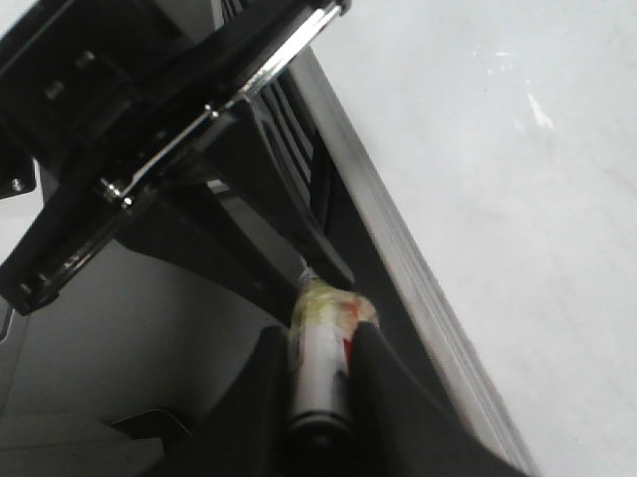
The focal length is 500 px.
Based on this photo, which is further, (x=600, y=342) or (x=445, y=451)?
(x=600, y=342)

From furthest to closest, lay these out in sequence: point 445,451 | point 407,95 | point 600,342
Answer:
point 407,95 > point 600,342 > point 445,451

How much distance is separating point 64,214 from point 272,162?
0.070m

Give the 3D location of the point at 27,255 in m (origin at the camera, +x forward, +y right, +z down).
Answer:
(0.173, -0.099, 0.006)

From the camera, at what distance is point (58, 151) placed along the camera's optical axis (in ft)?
0.504

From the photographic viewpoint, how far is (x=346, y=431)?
0.280ft

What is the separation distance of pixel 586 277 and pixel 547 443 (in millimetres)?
67

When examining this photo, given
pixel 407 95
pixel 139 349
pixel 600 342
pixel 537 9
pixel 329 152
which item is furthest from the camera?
pixel 139 349

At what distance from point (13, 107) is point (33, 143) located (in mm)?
12

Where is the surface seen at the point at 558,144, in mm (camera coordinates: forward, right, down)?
(209, 100, -39)

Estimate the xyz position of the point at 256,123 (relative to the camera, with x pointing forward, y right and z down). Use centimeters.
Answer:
(15.5, -1.9, -3.6)

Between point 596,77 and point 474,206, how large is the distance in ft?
0.231

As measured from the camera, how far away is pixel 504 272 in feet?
0.716

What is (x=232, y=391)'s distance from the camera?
0.085 metres

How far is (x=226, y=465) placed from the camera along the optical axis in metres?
0.064

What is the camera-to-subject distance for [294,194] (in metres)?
0.163

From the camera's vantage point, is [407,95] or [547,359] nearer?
[547,359]

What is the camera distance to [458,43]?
248mm

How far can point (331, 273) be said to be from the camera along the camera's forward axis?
168 millimetres

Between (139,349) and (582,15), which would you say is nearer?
(582,15)

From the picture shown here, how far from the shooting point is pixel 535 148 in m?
0.216

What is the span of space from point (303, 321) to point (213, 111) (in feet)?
0.238

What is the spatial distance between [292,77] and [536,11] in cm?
15.7
